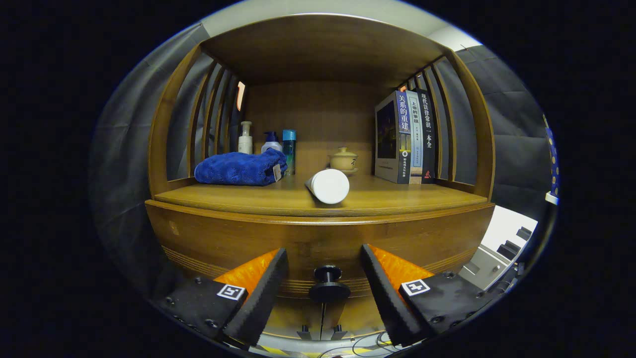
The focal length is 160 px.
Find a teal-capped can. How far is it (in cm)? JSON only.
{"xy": [289, 150], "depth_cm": 45.3}
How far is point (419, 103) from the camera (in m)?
0.296
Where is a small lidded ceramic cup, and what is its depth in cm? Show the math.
Location: (343, 160)
Edges: (332, 154), (356, 165)
Size in the image = sqrt((356 - 332)**2 + (165 - 154)**2) = 26 px
Physical size ~ 7.3 cm
Depth = focal length * physical size / size in the image = 160 * 7.3 / 26 = 44.9 cm
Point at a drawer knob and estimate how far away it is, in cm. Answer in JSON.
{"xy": [328, 284], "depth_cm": 10.6}
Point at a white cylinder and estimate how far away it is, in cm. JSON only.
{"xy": [328, 186], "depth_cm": 16.9}
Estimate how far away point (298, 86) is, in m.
0.468
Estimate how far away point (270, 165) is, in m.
0.302
